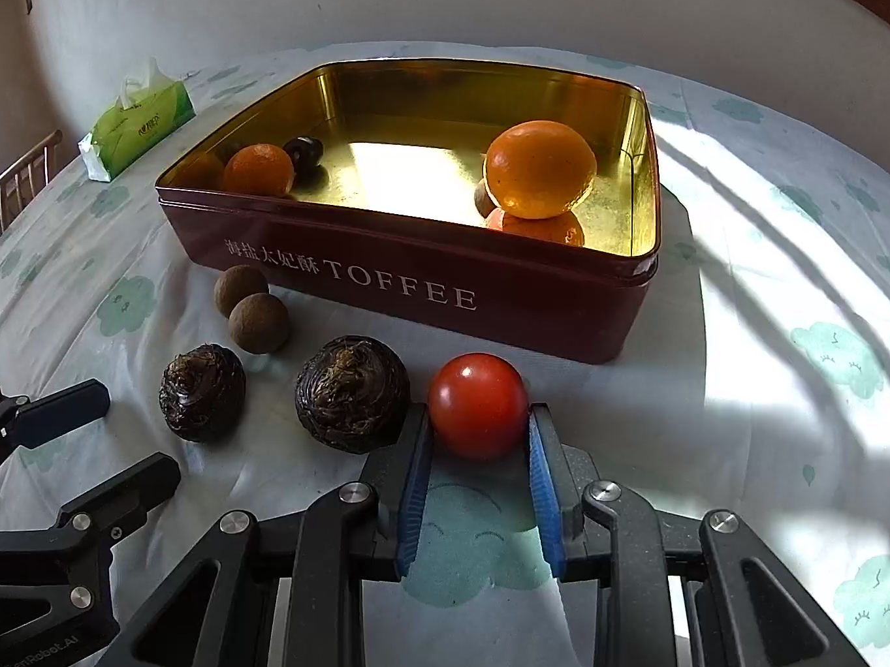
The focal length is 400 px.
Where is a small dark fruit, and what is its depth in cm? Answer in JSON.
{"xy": [304, 152], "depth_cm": 21.7}
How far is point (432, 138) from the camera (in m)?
0.252
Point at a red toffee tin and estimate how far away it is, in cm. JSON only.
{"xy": [415, 292], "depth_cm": 14.2}
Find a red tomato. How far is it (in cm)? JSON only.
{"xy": [477, 406], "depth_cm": 10.5}
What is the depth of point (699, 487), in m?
0.111
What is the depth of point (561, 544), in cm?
6.7
